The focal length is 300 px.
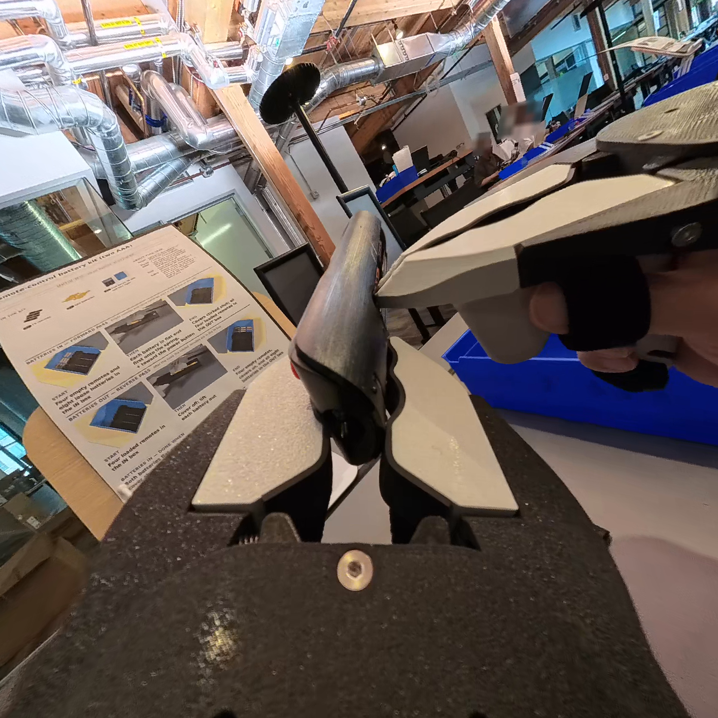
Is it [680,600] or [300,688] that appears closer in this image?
[300,688]

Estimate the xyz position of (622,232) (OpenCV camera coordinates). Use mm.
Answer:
(69, -33, 79)

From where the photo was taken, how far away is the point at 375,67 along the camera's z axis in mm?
3805

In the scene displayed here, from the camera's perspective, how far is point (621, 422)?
31.3 centimetres

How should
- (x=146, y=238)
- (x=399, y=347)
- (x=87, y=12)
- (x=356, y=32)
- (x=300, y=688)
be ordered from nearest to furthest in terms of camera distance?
(x=300, y=688) < (x=399, y=347) < (x=146, y=238) < (x=87, y=12) < (x=356, y=32)

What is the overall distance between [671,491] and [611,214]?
300 mm

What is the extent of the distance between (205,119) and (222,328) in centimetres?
352.4

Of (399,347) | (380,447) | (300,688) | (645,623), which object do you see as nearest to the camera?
(300,688)

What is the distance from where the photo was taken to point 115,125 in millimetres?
2131

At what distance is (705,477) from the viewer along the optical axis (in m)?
0.250

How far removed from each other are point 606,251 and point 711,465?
0.310 meters

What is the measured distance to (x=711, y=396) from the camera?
23.7cm

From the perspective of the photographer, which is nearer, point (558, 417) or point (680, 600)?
point (680, 600)

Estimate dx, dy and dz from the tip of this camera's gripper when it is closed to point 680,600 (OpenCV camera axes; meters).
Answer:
(0.217, 0.170, 0.058)

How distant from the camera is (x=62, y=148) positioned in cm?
201.8

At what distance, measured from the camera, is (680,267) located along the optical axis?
9.6cm

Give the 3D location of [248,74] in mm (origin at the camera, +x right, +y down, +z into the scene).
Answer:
(-892, -2302, 2438)

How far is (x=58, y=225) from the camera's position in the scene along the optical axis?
3.370 metres

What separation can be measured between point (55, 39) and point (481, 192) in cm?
281.7

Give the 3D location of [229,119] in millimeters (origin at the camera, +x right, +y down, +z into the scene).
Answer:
(-1160, -2145, 2697)

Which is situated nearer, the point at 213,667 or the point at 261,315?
the point at 213,667

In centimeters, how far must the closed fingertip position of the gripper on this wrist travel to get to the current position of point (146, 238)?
56.0

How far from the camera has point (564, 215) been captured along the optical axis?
92mm

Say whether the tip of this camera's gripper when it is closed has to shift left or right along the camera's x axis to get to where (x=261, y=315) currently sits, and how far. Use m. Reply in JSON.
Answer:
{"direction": "left", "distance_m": 0.151}

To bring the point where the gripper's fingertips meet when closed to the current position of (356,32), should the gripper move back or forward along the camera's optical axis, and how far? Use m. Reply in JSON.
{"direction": "forward", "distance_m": 3.917}

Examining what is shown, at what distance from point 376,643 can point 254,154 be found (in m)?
3.458

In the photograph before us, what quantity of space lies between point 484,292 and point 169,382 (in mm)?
424
